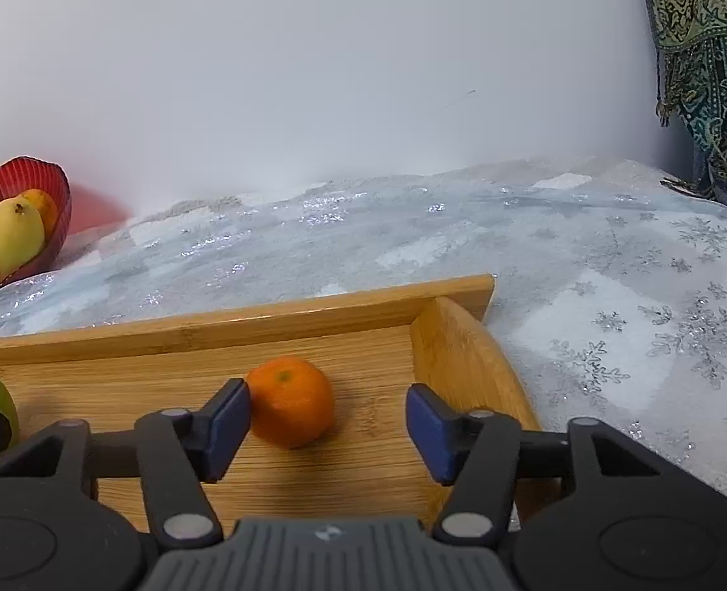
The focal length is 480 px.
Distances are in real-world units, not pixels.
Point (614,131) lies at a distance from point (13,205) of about 0.687 meters.
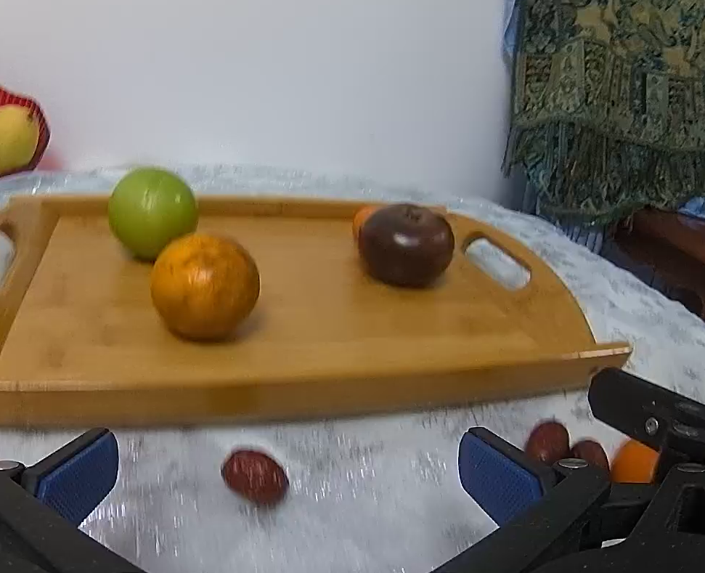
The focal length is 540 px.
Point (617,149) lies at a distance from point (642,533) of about 0.893 meters.
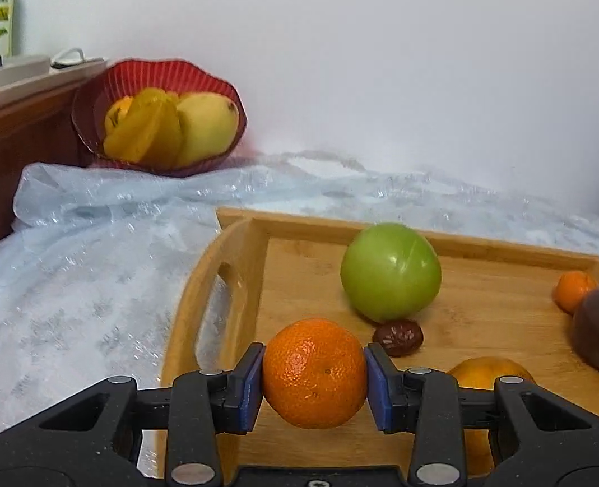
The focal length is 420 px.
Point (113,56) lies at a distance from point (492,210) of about 0.607 meters.
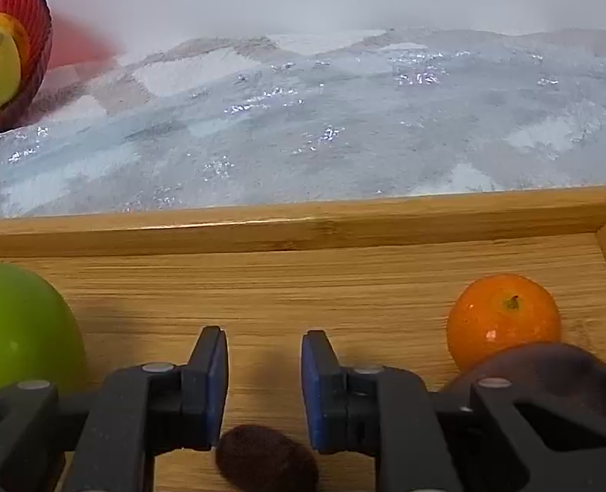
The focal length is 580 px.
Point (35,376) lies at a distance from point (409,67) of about 0.325 meters.
